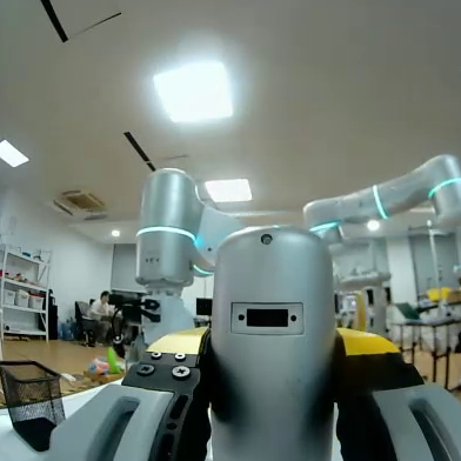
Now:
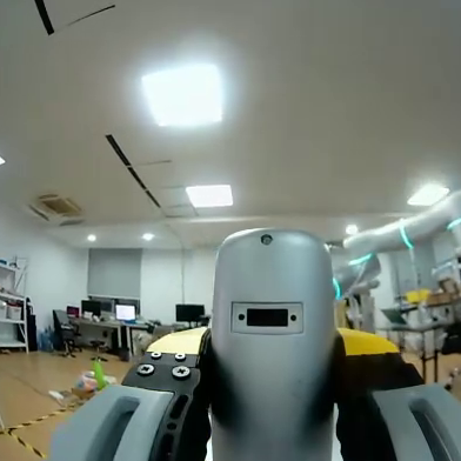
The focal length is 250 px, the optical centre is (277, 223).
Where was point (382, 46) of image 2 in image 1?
[382, 33]
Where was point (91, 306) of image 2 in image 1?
[114, 299]
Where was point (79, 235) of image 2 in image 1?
[103, 230]
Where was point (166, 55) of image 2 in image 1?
[174, 55]
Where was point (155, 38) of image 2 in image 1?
[162, 40]
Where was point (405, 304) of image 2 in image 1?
[425, 302]
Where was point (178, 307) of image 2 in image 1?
[198, 301]
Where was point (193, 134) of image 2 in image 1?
[207, 129]
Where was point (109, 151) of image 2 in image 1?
[128, 147]
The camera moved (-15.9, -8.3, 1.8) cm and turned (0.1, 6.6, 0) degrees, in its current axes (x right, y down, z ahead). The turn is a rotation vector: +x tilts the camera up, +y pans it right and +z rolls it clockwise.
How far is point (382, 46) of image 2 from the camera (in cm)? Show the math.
In image 1: (382, 33)
Lens distortion: too large to triangulate
Depth ≈ 137.0 cm
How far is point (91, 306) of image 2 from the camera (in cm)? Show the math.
In image 1: (114, 299)
Lens distortion: too large to triangulate
Depth ≈ 414.1 cm
